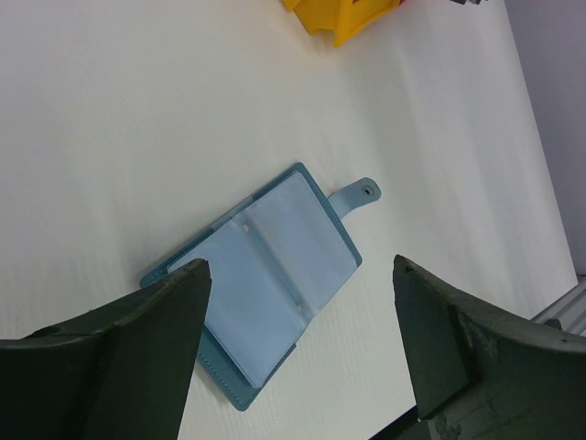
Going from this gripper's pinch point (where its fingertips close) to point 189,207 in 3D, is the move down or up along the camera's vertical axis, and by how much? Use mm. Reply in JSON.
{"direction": "up", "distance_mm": 28}

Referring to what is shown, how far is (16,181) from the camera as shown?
0.603 ft

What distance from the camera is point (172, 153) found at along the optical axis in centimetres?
23.5

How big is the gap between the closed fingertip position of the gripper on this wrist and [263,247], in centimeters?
10.5

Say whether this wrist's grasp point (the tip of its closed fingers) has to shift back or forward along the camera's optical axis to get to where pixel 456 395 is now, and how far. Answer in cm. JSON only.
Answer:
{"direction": "back", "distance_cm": 6.3}

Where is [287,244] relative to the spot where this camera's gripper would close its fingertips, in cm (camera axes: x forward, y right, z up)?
(11.5, -0.9, 0.2)

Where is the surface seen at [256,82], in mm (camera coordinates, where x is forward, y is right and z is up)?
(285, -33, 111)

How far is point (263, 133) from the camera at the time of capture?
0.280 m

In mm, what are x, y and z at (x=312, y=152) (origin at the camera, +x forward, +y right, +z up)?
(306, 13, 58)

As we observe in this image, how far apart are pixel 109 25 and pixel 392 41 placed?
0.990 feet

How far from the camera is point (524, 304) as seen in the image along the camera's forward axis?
47.9 cm

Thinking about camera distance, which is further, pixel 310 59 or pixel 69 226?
pixel 310 59

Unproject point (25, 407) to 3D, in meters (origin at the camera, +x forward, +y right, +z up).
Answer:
(0.055, -0.043, -0.029)

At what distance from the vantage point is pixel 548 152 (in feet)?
2.141

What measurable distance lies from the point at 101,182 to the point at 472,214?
0.405 meters

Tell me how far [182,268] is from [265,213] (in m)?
0.133

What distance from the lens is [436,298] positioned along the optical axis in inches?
3.91

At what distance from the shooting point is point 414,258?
0.359 metres

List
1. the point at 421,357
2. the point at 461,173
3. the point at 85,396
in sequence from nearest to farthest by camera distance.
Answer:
1. the point at 85,396
2. the point at 421,357
3. the point at 461,173

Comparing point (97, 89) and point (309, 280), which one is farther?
point (309, 280)

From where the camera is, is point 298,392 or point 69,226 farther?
point 298,392

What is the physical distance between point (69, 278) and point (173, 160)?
9.3cm

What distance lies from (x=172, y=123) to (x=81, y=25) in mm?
76

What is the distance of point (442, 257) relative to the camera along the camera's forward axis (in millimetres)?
388

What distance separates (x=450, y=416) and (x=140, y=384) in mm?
78

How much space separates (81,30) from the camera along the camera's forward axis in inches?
8.49

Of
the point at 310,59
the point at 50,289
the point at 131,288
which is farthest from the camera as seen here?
the point at 310,59
